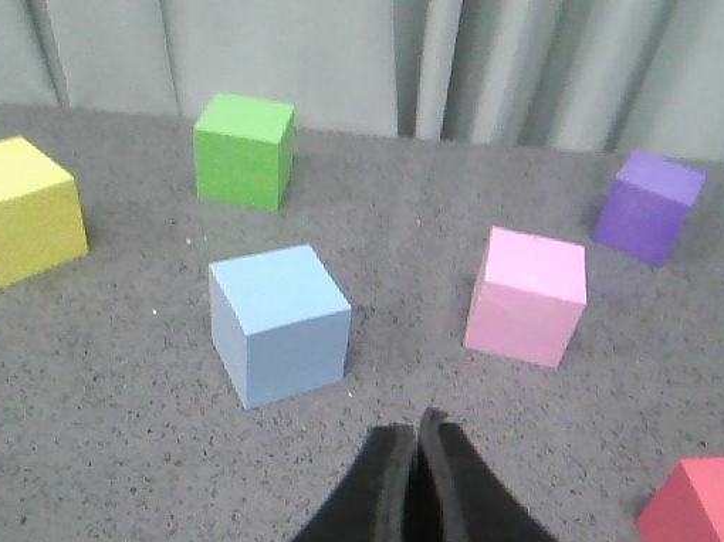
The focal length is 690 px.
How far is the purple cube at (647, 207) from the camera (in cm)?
54.4
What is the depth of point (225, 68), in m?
0.600
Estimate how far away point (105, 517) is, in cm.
33.0
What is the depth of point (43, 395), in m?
0.375
